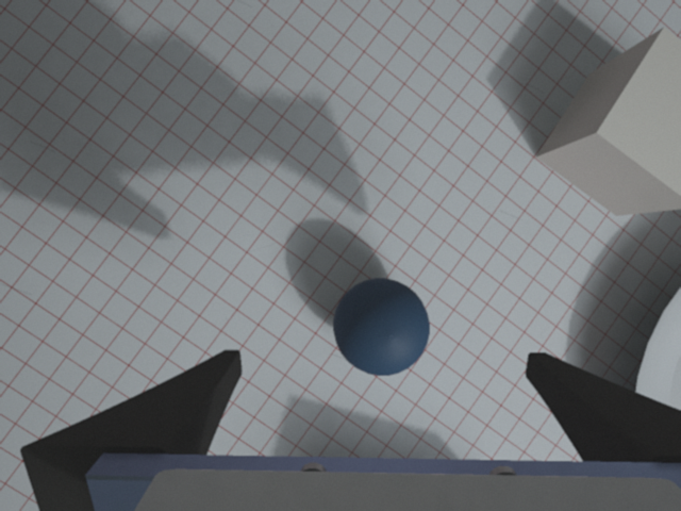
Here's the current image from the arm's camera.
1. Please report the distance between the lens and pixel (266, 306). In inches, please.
Estimated at 6.7 in.
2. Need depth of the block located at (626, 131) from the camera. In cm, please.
Roughly 14.4 cm from the viewpoint.
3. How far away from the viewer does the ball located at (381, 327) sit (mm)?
It's 134 mm away.
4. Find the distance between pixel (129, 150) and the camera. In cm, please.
Its depth is about 16.4 cm.
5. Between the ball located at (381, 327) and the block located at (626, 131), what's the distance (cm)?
Roughly 12.7 cm.
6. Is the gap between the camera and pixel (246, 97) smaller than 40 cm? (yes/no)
yes
